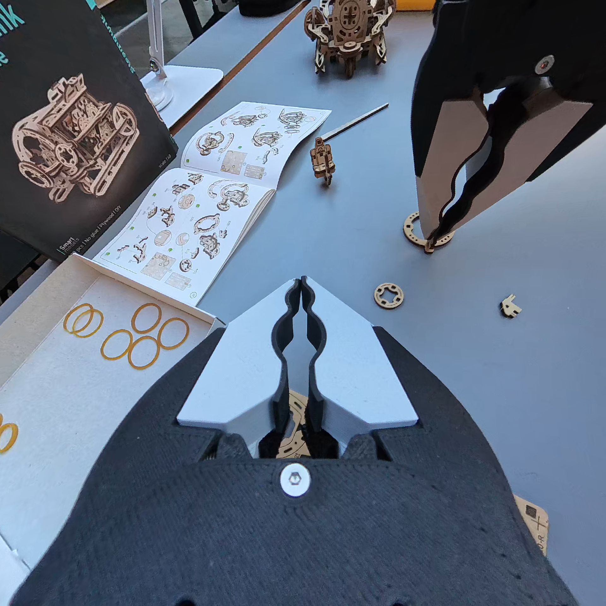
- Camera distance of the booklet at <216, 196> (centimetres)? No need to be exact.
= 27
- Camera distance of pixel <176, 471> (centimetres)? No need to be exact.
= 5
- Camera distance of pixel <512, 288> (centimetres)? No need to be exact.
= 19
